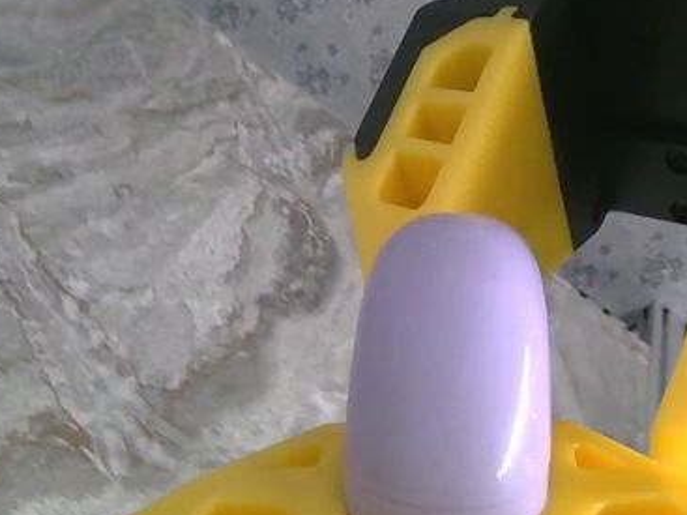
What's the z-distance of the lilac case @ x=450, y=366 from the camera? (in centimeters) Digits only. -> 6.7
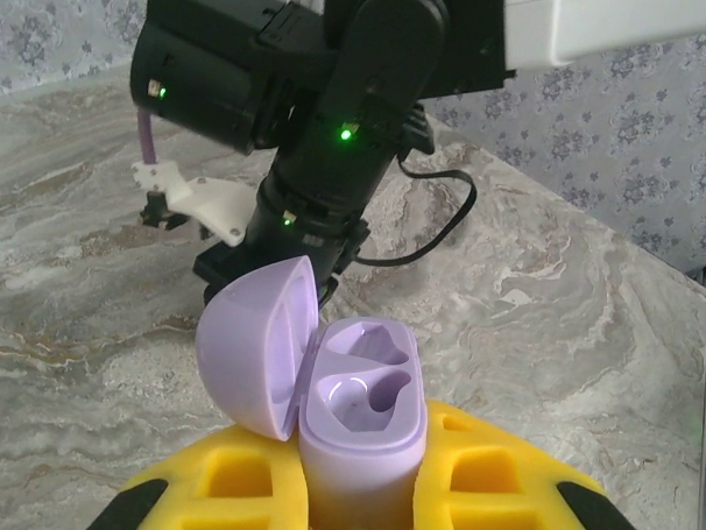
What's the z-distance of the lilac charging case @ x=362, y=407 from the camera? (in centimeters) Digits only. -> 8.0
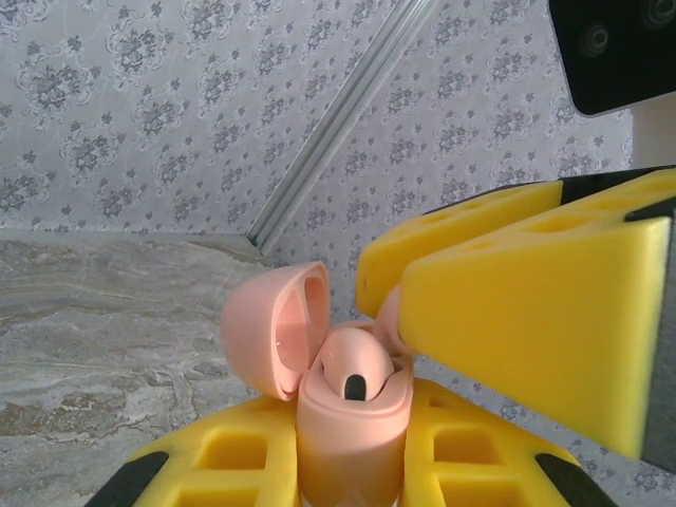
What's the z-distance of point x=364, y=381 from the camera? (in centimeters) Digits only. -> 7.3
